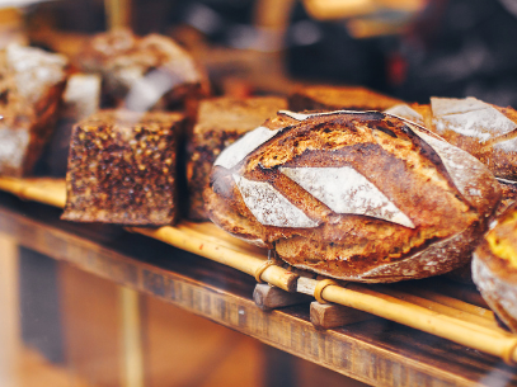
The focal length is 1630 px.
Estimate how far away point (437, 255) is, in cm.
139.1
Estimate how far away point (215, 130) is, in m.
1.698
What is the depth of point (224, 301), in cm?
155.2
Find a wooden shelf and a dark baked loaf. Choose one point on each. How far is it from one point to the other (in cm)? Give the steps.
Wooden shelf: pixel (292, 331), depth ≈ 146.1 cm
Dark baked loaf: pixel (353, 194), depth ≈ 141.4 cm
Gap in the image plane ≈ 12.9 cm
Depth gap = 146.1 - 141.4 = 4.7 cm
Distance = sqrt(gap in the image plane^2 + depth gap^2) = sqrt(12.9^2 + 4.7^2) = 13.7 cm
